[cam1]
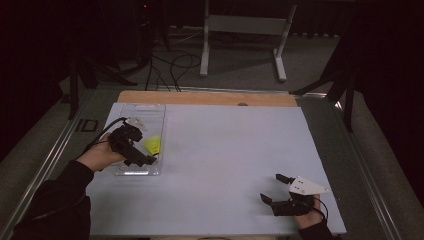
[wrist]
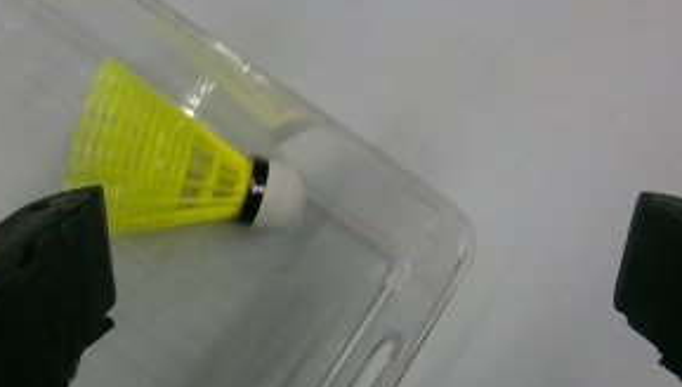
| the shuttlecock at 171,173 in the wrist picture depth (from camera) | 19 cm |
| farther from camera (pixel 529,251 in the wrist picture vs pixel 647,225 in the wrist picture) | Pixel 529,251 in the wrist picture |
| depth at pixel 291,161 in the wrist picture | 21 cm |
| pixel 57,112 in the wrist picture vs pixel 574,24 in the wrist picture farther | Pixel 574,24 in the wrist picture |
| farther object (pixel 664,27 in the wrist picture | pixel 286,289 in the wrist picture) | Pixel 664,27 in the wrist picture |
